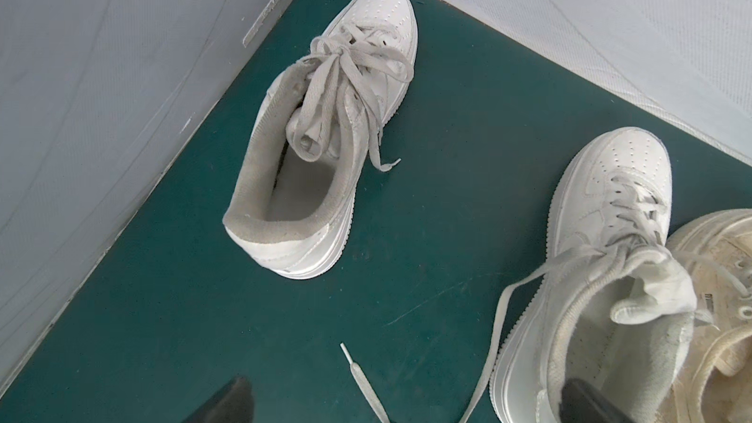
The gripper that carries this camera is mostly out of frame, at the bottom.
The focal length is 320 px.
Input: How much approach distance remains between the fingertips and the white laced shoe at pixel <631, 331>?
(A) 10 cm
(B) 15 cm
(C) 4 cm
(D) 7 cm
Output: (A) 10 cm
Input: Gripper needs to go left or right to reach the white laced shoe at pixel <631, 331>?
(A) right
(B) left
Output: (A) right
Input: Is the tongue at pixel <662, 294> further left than the gripper is?
(A) Yes
(B) No
Output: (B) No
Input: How far ahead of the fingertips is the tongue at pixel <662, 294>, measured along the gripper's pointing direction?
(A) 8 cm
(B) 3 cm
(C) 15 cm
(D) 5 cm
Output: (A) 8 cm
